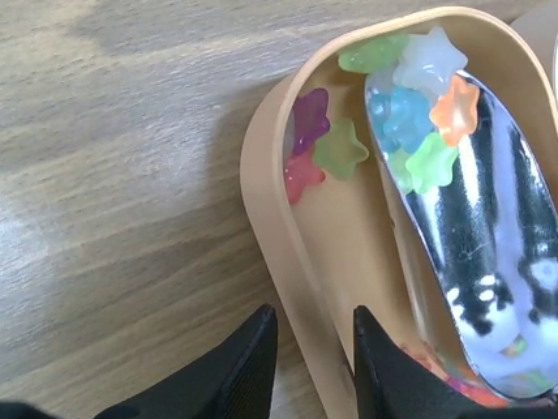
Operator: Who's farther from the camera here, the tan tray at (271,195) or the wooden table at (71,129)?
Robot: The wooden table
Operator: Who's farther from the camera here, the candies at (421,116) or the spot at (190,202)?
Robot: The spot at (190,202)
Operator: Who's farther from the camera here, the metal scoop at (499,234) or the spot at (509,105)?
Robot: The spot at (509,105)
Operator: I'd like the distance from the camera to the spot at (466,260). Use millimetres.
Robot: 144 millimetres
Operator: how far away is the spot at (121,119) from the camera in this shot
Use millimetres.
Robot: 160 millimetres
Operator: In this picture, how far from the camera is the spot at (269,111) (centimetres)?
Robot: 14.3 centimetres
